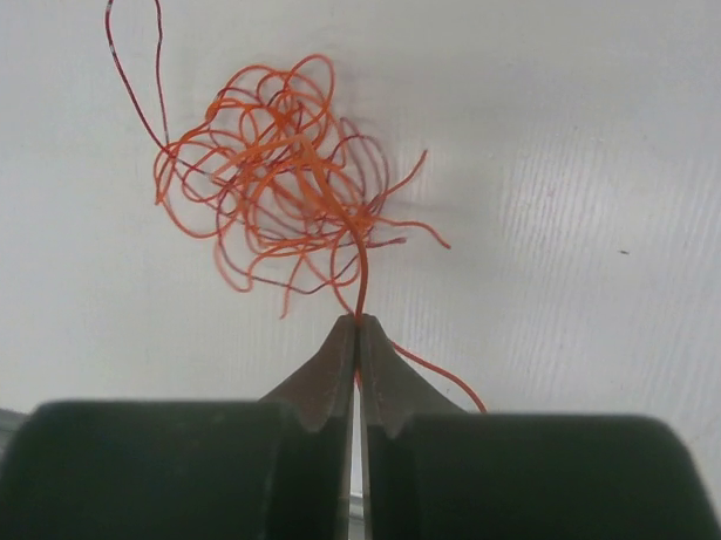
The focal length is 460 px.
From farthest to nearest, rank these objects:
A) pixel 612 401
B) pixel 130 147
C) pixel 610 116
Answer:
pixel 130 147, pixel 612 401, pixel 610 116

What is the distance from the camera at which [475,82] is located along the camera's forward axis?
0.806 feet

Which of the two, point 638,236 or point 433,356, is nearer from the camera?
point 638,236

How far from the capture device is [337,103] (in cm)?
26.3

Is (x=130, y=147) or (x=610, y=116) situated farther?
(x=130, y=147)

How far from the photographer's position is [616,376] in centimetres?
25.5

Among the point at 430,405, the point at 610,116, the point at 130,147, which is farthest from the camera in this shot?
the point at 130,147

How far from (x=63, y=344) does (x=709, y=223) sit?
16.78 inches

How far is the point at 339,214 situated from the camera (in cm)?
27.3

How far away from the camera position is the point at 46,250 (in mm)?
328

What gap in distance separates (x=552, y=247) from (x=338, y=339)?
0.577 feet

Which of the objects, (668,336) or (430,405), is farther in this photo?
(668,336)

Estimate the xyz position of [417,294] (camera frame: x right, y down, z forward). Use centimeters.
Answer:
(3.5, 1.4, 27.9)

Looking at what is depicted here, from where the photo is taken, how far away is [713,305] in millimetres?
239

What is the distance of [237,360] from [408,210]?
156 mm

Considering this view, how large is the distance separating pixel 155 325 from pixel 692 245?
0.333 m

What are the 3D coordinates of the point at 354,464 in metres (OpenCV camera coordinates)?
(-0.001, 0.037, 0.086)

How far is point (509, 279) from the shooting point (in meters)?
0.263

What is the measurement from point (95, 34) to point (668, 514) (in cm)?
36.1

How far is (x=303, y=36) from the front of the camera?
0.262 meters

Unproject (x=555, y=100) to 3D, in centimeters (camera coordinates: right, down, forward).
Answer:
(10.2, -8.9, 23.8)

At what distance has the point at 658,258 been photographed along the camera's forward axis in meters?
0.240

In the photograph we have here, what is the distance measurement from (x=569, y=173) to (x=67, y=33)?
321mm
